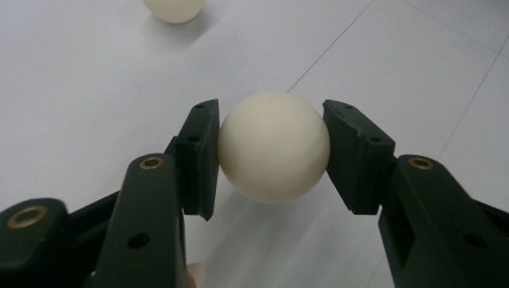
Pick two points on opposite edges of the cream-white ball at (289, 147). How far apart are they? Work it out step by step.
Real span ~ 4.2 cm
Edge pixels: (219, 147), (329, 147)
Span in pixels = 329 - 219 = 110 px
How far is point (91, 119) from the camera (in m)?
0.15
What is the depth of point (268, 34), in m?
0.18
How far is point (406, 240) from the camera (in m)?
0.07
